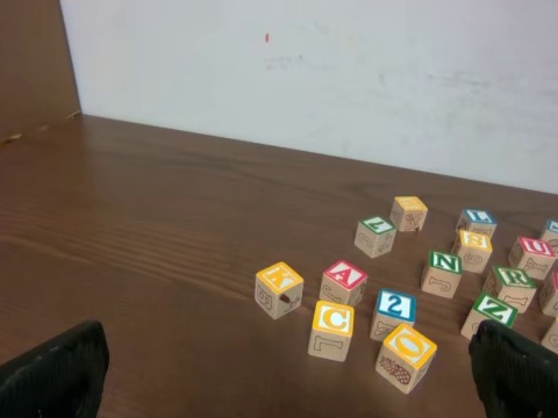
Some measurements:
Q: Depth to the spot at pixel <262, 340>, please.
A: 29.8 cm.
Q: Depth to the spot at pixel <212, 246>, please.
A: 39.5 cm.
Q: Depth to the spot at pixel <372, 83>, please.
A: 55.4 cm.
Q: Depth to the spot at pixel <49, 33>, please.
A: 62.1 cm.
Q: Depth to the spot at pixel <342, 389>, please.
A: 26.6 cm.
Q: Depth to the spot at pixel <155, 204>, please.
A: 45.7 cm.
